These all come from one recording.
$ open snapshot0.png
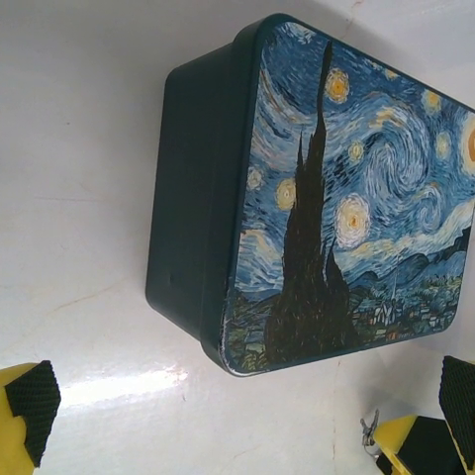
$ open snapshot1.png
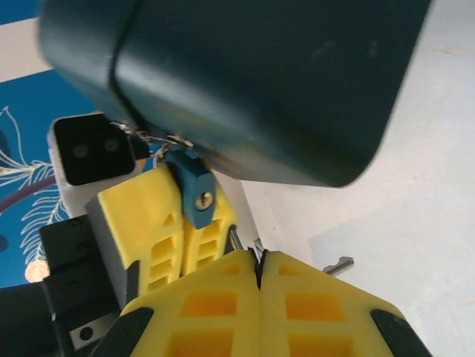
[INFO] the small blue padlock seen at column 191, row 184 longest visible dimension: 3.2 cm
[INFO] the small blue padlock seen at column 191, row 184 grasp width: 1.4 cm
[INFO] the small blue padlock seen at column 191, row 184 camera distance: 13.1 cm
